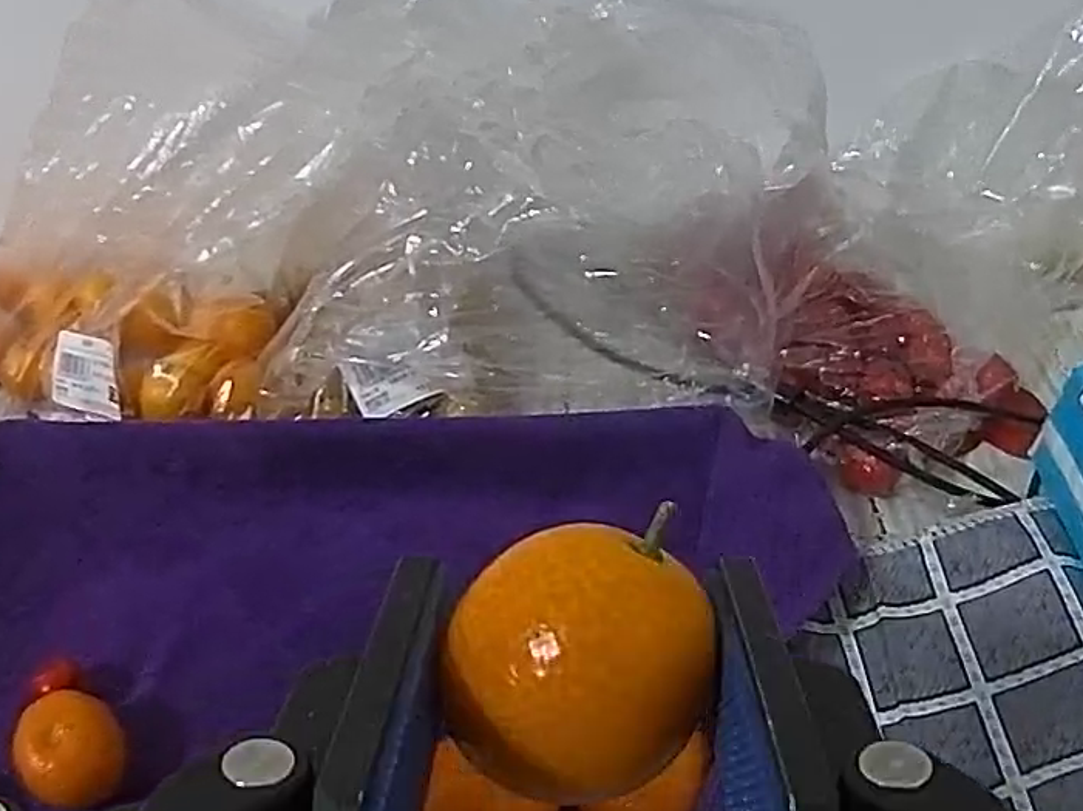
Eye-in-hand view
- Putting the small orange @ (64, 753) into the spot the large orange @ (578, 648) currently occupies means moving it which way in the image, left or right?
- Right
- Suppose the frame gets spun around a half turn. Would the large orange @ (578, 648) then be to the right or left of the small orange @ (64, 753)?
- Left
